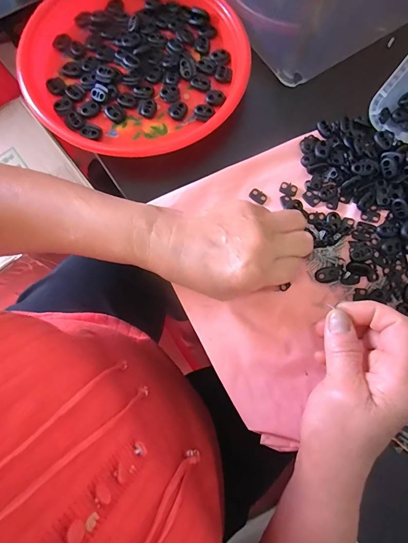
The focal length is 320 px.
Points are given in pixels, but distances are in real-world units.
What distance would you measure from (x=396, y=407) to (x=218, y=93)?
34.6 centimetres

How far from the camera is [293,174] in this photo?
0.34 meters

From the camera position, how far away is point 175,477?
25.7 centimetres

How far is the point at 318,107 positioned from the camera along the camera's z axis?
459 mm

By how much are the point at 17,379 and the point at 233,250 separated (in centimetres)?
17.0

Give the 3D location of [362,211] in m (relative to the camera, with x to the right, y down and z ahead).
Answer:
(0.163, -0.062, 0.333)

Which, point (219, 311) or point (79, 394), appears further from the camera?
point (219, 311)

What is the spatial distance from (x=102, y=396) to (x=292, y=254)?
184mm

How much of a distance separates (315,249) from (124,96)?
0.27 metres

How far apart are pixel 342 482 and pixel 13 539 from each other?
0.19m

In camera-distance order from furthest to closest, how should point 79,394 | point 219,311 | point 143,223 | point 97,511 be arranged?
point 219,311
point 143,223
point 79,394
point 97,511

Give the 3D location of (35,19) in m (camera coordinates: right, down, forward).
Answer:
(-0.186, -0.277, 0.355)

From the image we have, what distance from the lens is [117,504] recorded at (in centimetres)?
20.5

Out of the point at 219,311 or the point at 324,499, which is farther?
the point at 219,311

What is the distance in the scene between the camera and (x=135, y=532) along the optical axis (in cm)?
20.2

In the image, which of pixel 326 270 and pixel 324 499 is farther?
pixel 326 270

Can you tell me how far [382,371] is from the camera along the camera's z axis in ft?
0.69

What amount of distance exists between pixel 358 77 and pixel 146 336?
17.70 inches

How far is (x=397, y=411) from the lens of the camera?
0.20 meters

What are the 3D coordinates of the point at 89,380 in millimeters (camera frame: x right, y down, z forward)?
(-86, 81, 241)

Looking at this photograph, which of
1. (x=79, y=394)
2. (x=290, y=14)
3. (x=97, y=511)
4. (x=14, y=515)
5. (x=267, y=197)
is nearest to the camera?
(x=14, y=515)

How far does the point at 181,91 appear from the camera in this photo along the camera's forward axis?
0.36 metres

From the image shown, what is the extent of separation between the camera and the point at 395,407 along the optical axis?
0.20 m
